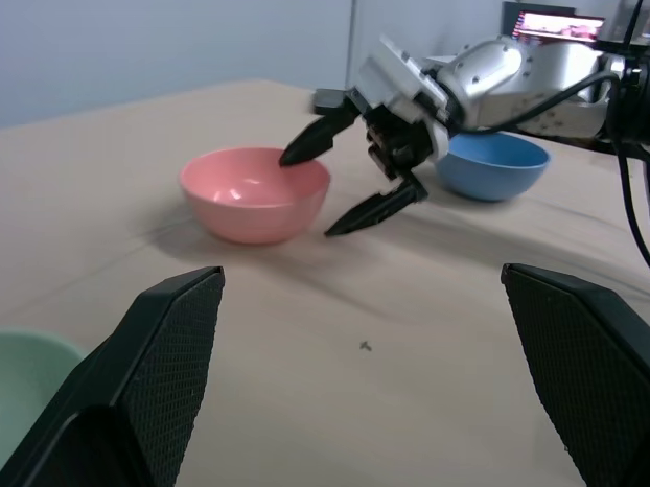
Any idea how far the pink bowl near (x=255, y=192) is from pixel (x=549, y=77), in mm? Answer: 264 mm
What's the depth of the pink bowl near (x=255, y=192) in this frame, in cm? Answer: 40.3 cm
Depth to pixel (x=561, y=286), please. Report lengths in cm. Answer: 7.8 cm
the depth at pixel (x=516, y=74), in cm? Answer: 30.3 cm
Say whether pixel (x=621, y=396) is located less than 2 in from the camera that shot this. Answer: no
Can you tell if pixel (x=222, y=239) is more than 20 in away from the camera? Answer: no
